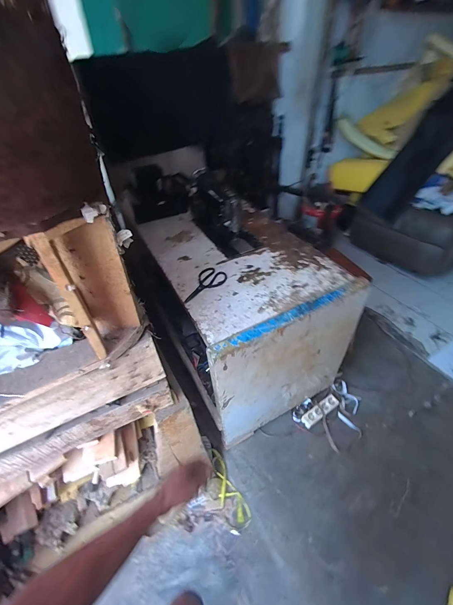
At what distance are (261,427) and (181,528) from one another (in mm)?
499

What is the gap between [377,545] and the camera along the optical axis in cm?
100.6

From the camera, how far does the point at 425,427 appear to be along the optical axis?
1.28 meters

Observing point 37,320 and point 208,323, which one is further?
point 208,323

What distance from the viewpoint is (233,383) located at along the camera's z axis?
91.1 centimetres

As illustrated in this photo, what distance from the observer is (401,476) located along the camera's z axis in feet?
3.78

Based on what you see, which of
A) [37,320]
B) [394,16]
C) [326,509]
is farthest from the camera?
[394,16]

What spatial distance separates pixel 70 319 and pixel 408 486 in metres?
1.36

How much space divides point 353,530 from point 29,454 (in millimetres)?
1080

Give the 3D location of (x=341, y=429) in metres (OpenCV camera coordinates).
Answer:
(0.527, 0.583, 1.305)

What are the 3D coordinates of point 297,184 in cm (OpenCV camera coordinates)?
(49.1, -81.1, 194.8)

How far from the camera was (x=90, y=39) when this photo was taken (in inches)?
61.35

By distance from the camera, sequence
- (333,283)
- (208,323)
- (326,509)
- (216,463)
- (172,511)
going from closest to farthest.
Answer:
1. (208,323)
2. (333,283)
3. (326,509)
4. (172,511)
5. (216,463)

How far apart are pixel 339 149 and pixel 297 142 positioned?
38.7 centimetres

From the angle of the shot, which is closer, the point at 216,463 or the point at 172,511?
the point at 172,511

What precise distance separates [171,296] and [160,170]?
0.62m

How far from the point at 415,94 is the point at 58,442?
8.908 feet

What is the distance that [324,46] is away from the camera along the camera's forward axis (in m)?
1.55

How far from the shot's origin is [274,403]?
1.19 m

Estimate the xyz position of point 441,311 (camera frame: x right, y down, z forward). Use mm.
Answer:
(1443, 63, 1896)

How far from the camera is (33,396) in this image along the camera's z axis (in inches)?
21.97

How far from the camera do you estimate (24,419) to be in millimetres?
606

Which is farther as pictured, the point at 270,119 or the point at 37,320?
the point at 270,119
